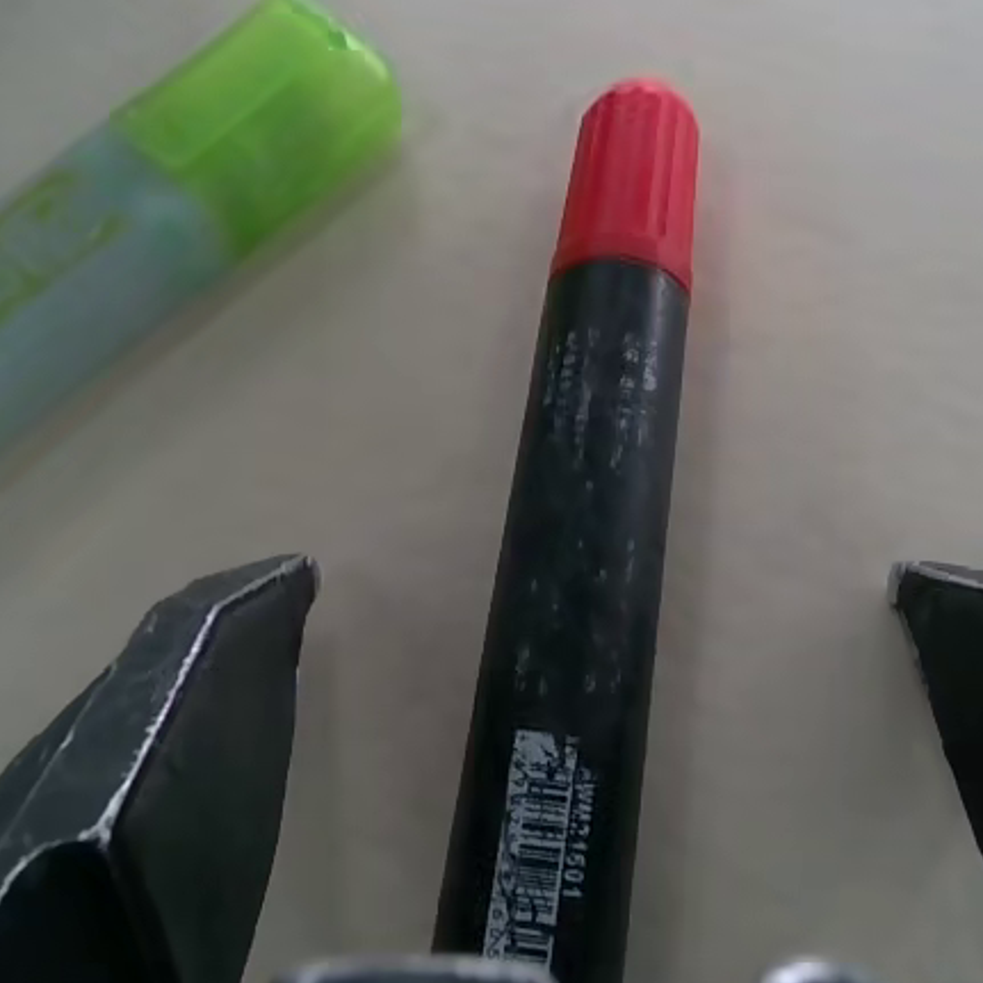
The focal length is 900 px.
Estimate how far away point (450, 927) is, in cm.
8.1
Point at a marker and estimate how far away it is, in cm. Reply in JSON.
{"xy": [539, 863], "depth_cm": 8.0}
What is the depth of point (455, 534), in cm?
11.4
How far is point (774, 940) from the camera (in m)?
0.093
